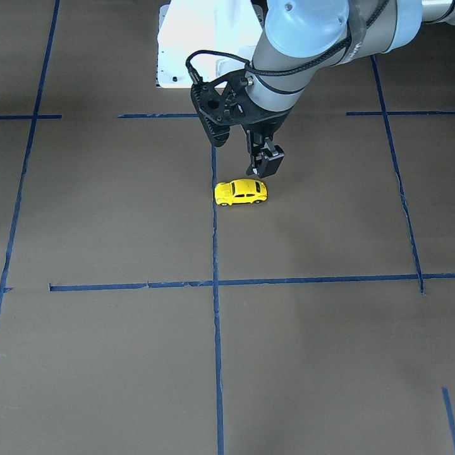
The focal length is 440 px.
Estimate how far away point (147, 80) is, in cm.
102.5
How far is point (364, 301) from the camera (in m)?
0.836
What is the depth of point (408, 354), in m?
0.793
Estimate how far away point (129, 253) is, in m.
0.850
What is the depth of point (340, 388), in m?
0.765
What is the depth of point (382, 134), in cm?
100.1
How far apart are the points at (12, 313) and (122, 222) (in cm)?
25.9
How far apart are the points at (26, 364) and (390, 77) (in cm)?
100.3
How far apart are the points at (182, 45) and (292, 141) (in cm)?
36.9
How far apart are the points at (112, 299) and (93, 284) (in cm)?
4.8
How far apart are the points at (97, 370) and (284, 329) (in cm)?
33.9
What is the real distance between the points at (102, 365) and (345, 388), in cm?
42.9
